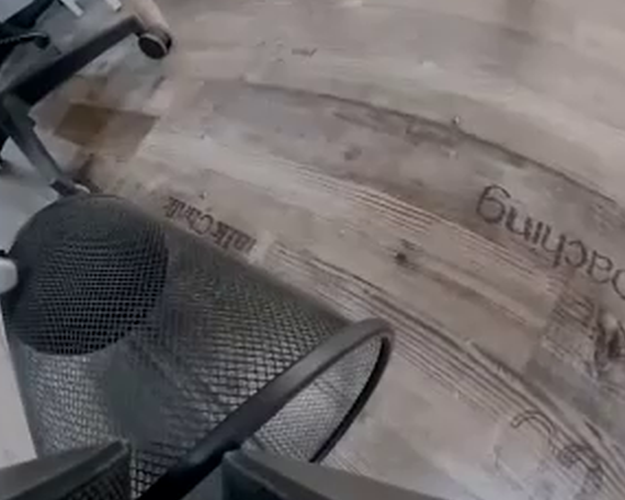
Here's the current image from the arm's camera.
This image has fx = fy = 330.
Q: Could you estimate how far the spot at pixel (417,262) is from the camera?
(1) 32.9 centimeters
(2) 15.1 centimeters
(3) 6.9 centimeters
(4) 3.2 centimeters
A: (1) 32.9 centimeters
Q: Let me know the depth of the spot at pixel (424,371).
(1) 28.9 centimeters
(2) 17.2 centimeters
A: (1) 28.9 centimeters
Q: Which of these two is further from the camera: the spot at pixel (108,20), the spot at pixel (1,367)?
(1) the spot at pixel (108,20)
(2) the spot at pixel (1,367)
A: (1) the spot at pixel (108,20)
